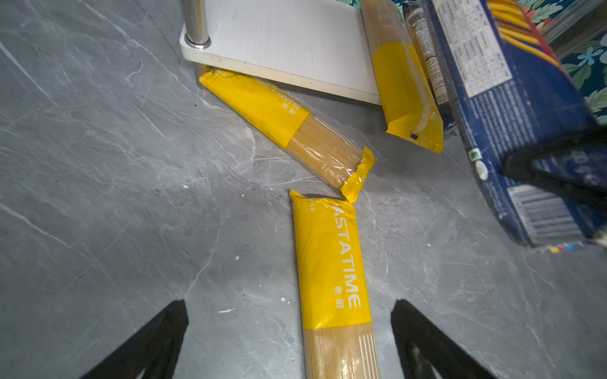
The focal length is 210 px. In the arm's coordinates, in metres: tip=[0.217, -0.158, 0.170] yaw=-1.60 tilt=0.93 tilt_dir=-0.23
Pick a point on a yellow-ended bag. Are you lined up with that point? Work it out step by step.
Yellow-ended bag: pixel (336, 311)
Going straight down, the gripper lands at: (250, 305)
Gap right in the picture ≈ 0.090 m
Gap up in the picture ≈ -0.005 m
Picture right, in the arm's axes = (cos(yaw), sin(yaw)) = (cos(-1.60), sin(-1.60)) = (-0.029, -1.000)
Picture up, in the arm's axes = (-sin(yaw), cos(yaw)) = (1.000, -0.029)
Move = gap right * picture right + gap up * picture up = 0.090 * (-0.029, -1.000) + (-0.005) * (1.000, -0.029) = (-0.008, -0.090) m
New position = tip + move = (0.217, -0.158) + (-0.008, -0.090) = (0.209, -0.248) m
Distance to move = sqrt((-0.008)^2 + (-0.090)^2) = 0.090 m
Lined up (within 0.02 m)? 0.090 >= 0.02, so no
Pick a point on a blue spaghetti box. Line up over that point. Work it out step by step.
Blue spaghetti box: pixel (517, 101)
Going straight down, the gripper lands at: (250, 305)
Gap right in the picture ≈ 0.149 m
Gap up in the picture ≈ 0.118 m
Picture right, in the arm's axes = (cos(yaw), sin(yaw)) = (cos(-1.60), sin(-1.60)) = (-0.029, -1.000)
Picture up, in the arm's axes = (-sin(yaw), cos(yaw)) = (1.000, -0.029)
Move = gap right * picture right + gap up * picture up = 0.149 * (-0.029, -1.000) + 0.118 * (1.000, -0.029) = (0.114, -0.152) m
New position = tip + move = (0.217, -0.158) + (0.114, -0.152) = (0.331, -0.310) m
Distance to move = sqrt(0.114^2 + (-0.152)^2) = 0.190 m
Lined up before moving (within 0.02 m)? 0.190 >= 0.02, so no
